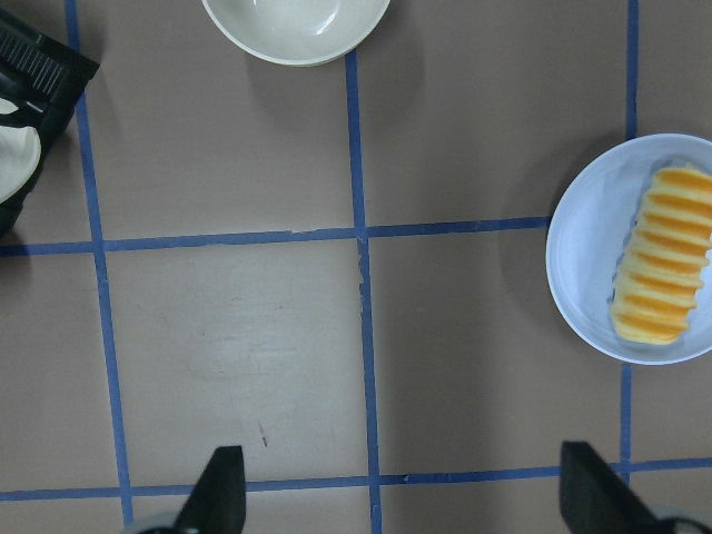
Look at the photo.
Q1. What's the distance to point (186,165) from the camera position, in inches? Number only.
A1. 18.2

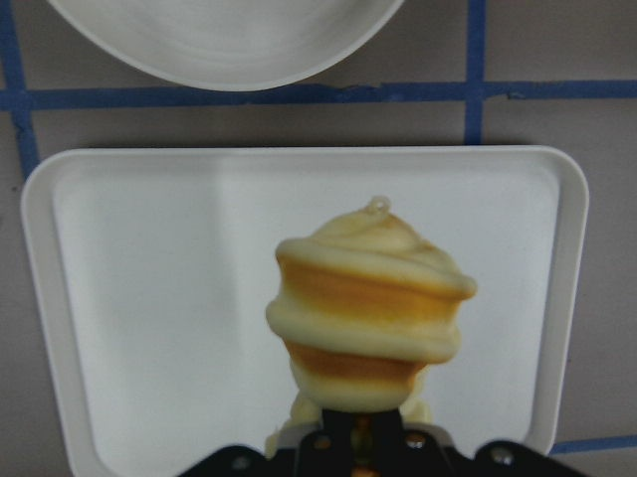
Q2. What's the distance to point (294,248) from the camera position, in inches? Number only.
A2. 4.8

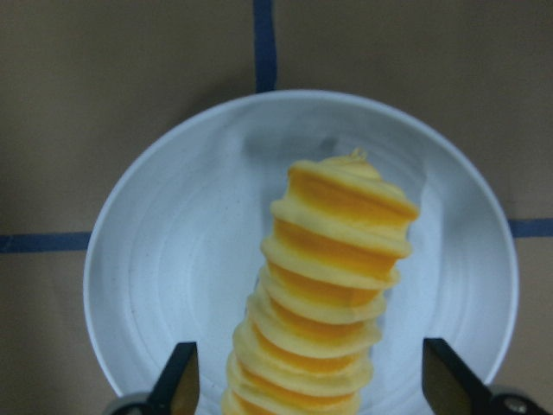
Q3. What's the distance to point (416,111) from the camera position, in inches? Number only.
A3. 7.4

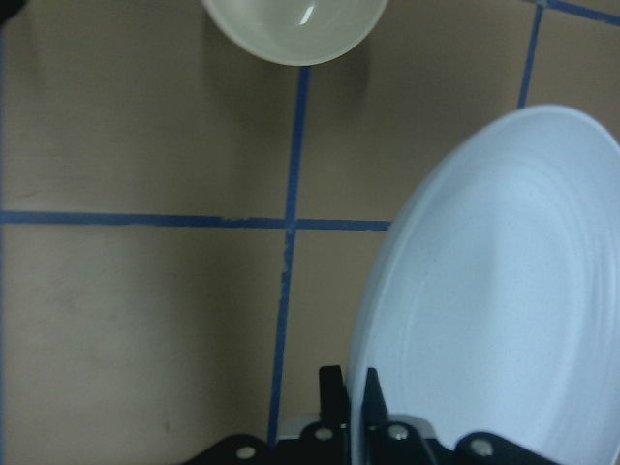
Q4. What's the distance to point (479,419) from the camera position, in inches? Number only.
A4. 9.0

